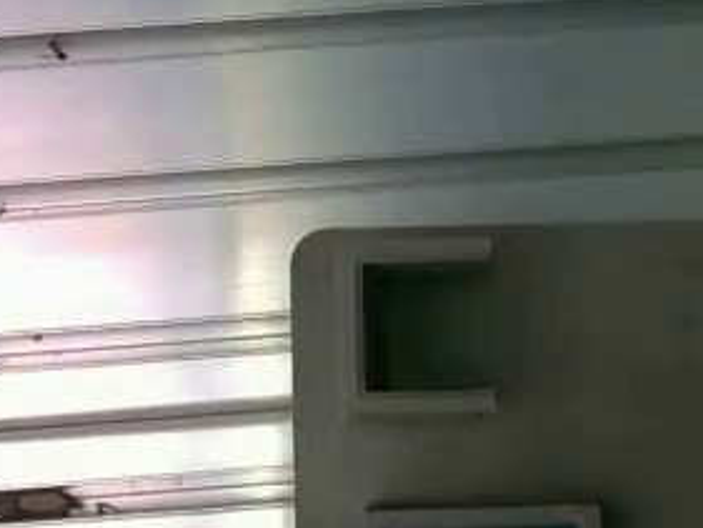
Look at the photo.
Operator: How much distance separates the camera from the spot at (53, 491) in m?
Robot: 0.260 metres.
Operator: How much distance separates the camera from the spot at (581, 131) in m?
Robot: 0.263 metres.
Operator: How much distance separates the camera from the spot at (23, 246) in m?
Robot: 0.266 metres.
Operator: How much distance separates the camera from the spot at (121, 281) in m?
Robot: 0.263 metres.
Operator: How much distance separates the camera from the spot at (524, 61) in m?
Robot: 0.266 metres.
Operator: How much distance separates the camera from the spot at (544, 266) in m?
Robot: 0.253 metres.
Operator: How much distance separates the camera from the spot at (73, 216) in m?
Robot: 0.266 metres.
